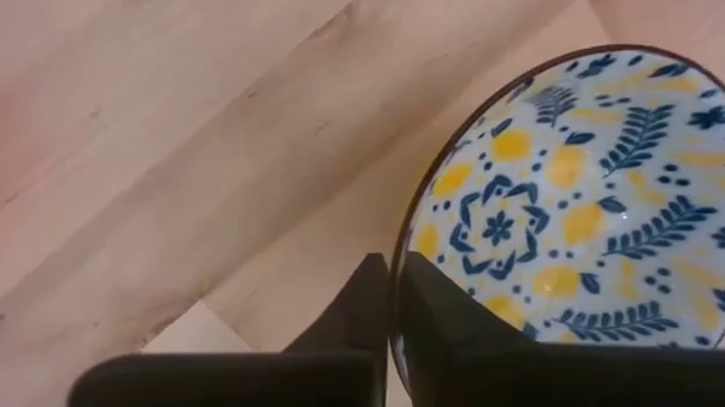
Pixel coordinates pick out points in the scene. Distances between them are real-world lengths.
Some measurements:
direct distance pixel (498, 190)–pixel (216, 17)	11 cm
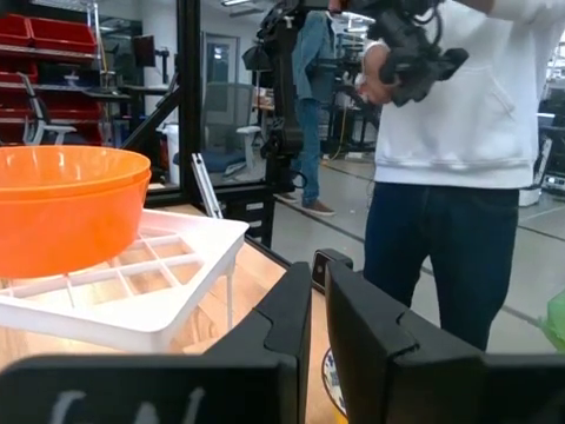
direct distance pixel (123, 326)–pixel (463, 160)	67 cm
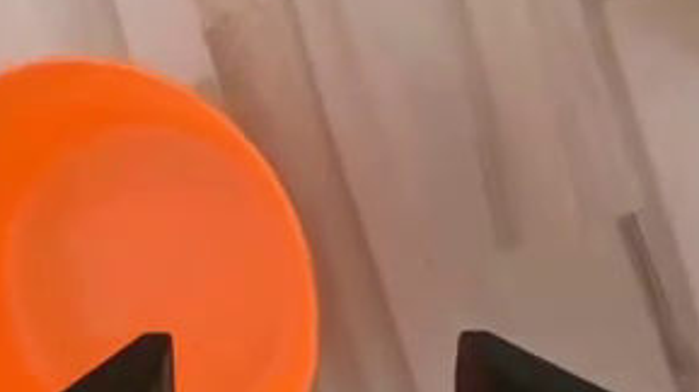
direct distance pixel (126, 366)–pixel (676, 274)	15 cm
